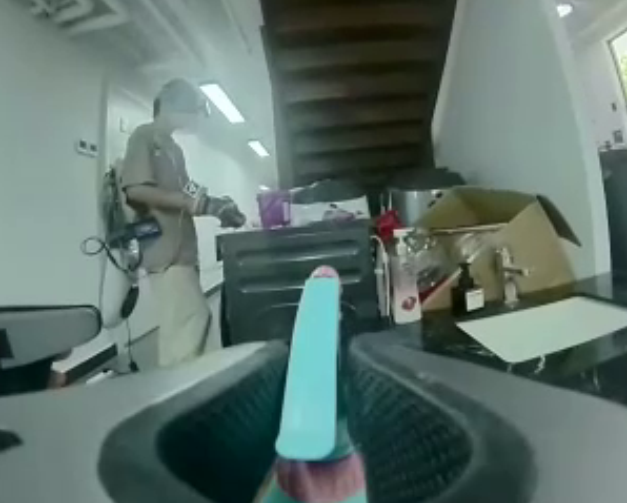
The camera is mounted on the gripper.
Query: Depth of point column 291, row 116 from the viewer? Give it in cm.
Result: 233 centimetres
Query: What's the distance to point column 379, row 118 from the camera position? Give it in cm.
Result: 232 centimetres
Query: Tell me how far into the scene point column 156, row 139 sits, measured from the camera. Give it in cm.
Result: 129 centimetres
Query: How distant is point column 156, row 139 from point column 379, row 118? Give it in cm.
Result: 170 centimetres
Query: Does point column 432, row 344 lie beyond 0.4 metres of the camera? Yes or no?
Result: yes
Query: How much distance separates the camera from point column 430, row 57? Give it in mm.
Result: 1840 millimetres
